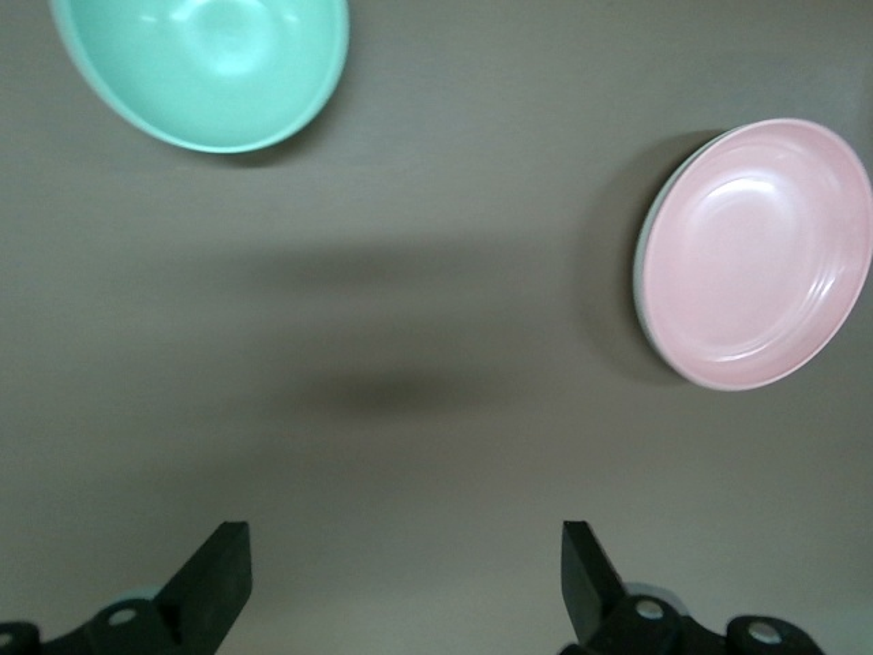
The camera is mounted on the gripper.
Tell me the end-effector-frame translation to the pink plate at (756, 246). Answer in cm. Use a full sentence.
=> Using the gripper's own axes, the move from the fingertips to the pink plate at (756, 246) is 25 cm to the right, 11 cm up and 25 cm forward.
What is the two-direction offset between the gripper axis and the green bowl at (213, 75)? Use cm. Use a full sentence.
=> To center the green bowl at (213, 75) on the tool axis, the gripper moves 12 cm to the left and 20 cm up.
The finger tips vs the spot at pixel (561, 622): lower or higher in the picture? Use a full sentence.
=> The finger tips are higher in the picture.
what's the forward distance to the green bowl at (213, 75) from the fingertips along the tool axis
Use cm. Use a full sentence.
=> The remaining forward travel before the fingers are even with the green bowl at (213, 75) is 16 cm.
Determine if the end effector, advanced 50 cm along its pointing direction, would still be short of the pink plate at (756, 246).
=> No.
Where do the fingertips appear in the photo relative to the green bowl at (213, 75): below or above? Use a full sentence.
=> The fingertips appear below the green bowl at (213, 75) in the photo.
